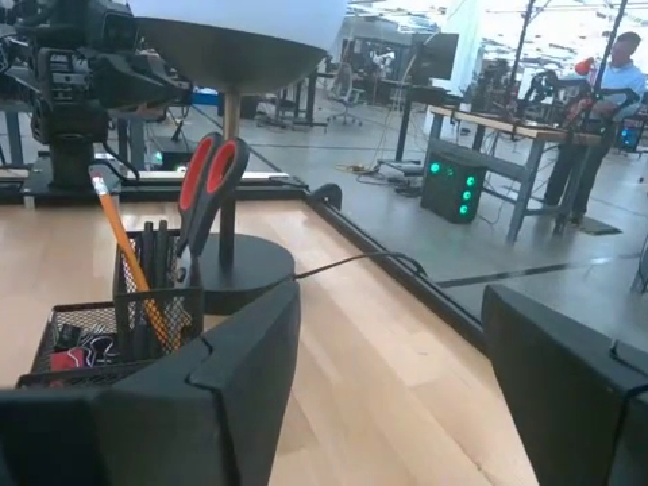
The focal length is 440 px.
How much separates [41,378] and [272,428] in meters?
0.252

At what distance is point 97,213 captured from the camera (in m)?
0.643

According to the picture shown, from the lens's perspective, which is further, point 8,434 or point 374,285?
point 374,285

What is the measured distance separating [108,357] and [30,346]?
83mm

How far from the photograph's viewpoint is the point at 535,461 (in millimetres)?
81

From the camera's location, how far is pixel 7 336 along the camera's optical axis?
0.373 m

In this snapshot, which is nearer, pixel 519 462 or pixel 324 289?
pixel 519 462

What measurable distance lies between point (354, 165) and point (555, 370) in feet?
15.929

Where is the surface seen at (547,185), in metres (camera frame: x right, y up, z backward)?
(2.331, 0.600, -4.426)

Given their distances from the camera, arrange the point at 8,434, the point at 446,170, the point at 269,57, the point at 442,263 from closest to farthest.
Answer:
1. the point at 8,434
2. the point at 269,57
3. the point at 442,263
4. the point at 446,170

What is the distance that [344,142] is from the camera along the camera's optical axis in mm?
5326

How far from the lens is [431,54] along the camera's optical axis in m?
4.004

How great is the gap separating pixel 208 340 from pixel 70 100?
2.127 ft

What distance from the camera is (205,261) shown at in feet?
1.605

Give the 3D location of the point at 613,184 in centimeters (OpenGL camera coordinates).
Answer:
(340.3, 69.2, -492.3)

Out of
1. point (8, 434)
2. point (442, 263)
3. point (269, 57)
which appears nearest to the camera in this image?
point (8, 434)

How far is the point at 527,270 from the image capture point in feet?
10.760

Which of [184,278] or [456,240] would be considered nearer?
[184,278]

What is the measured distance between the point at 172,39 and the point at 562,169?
4.759m

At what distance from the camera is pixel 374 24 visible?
486.7 cm

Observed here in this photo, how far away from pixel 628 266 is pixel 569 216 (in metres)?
0.958

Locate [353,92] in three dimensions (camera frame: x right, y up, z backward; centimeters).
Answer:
(34.8, 177.8, -516.0)

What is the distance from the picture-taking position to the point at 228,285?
44.6 cm
